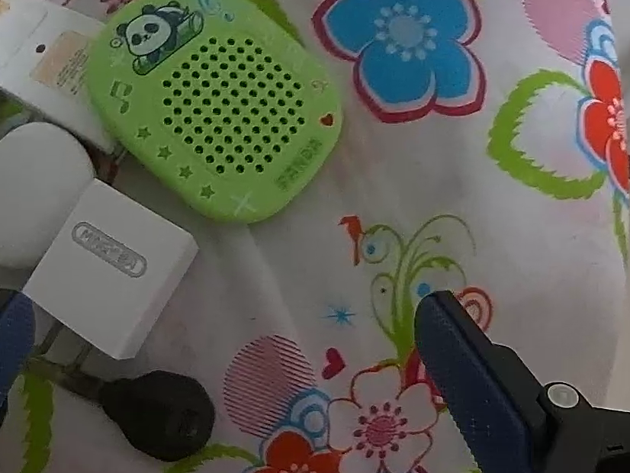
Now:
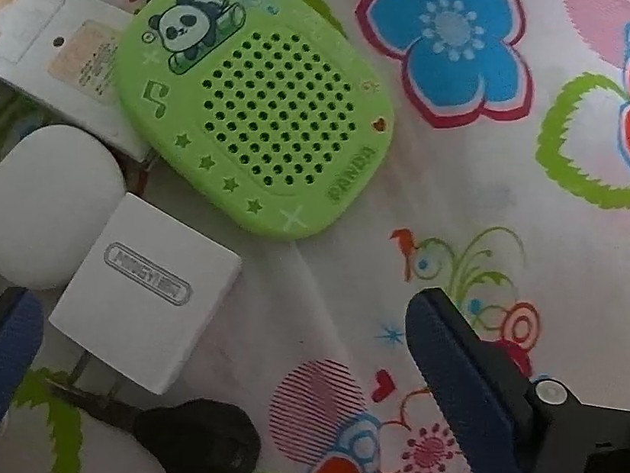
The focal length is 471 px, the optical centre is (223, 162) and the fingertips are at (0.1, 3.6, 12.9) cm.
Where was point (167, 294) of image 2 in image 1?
[126, 267]
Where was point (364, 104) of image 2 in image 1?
[313, 100]
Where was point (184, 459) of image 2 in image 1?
[146, 436]
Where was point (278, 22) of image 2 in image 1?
[233, 28]
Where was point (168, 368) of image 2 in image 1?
[126, 333]
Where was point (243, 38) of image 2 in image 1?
[201, 43]
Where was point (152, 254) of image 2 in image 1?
[114, 232]
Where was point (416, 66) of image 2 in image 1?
[368, 67]
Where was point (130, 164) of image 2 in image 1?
[100, 156]
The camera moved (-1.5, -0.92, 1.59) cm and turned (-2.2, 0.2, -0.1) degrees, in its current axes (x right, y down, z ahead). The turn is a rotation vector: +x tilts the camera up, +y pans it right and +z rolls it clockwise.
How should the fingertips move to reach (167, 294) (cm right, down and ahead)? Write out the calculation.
Match in image 1: (126, 267)
Lens distortion: small
Without the rotation = (126, 267) rotated by (2.2, -0.2, 0.1) degrees = (125, 248)
Parallax in y = 248 - 294 = -46 px
Pixels from centre = 248 - 162 = 86 px
Depth = (focal length * move down - pixels from centre * move ahead) / parallax = (471 * (-0.92) - 86 * 1.59) / (-46) = (-433.32 - 136.74) / (-46) = -570.06 / (-46) = 12.4 cm
Right of the camera = (x - centre x) * depth / focal length = (167 - 223) * 12.4 / 471 = -1.5 cm
Down from the camera = (y - centre y) * depth / focal length = (294 - 162) * 12.4 / 471 = 3.5 cm
Offset = (right, down, depth) - fingertips = (-1.5, 3.5, 12.4) - (0.1, 3.6, 12.9) = (-1.6, -0.1, -0.5) cm
Is that point where the fingertips would close? yes
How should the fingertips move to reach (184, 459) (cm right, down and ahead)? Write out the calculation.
Match in image 1: (146, 436)
Lens distortion: too large to triangulate
Depth ~ 12.5 cm
Right of the camera ~ -1.2 cm
Down from the camera ~ 9.3 cm
Offset = (right, down, depth) - fingertips = (-1.2, 9.3, 12.5) - (0.1, 3.6, 12.9) = (-1.3, 5.7, -0.4) cm
Is that point where the fingertips would close? no
